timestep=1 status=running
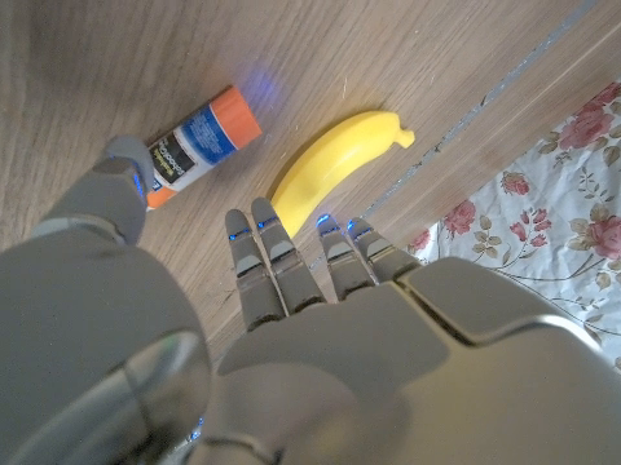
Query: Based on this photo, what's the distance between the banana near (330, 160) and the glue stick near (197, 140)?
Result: ~99 mm.
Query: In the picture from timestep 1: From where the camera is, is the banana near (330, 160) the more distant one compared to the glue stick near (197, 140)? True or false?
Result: True.
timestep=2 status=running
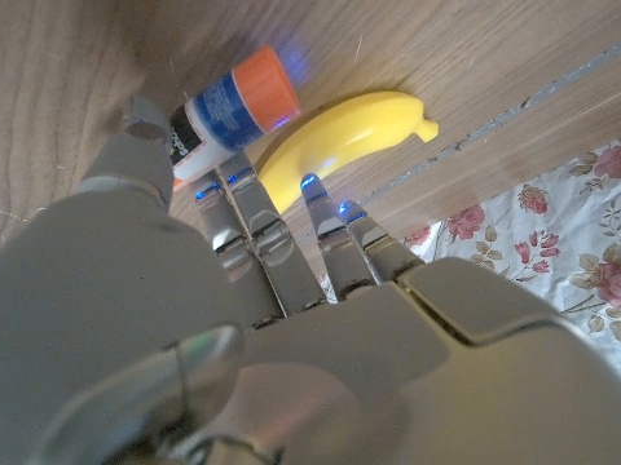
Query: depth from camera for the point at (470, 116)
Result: ~251 mm.
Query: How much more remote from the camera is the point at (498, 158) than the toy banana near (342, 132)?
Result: ~171 mm.
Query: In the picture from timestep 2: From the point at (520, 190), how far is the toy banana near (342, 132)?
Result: ~428 mm.
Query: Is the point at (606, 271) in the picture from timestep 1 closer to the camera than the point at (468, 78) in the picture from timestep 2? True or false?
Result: False.
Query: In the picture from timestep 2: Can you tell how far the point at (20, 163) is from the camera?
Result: ~162 mm.
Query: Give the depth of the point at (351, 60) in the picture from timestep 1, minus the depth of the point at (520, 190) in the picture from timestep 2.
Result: -282 mm.
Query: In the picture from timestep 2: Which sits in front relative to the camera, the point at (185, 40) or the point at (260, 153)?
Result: The point at (185, 40).
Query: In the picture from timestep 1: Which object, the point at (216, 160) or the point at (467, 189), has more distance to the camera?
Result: The point at (467, 189).
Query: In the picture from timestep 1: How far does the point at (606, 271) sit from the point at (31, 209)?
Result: ~624 mm.
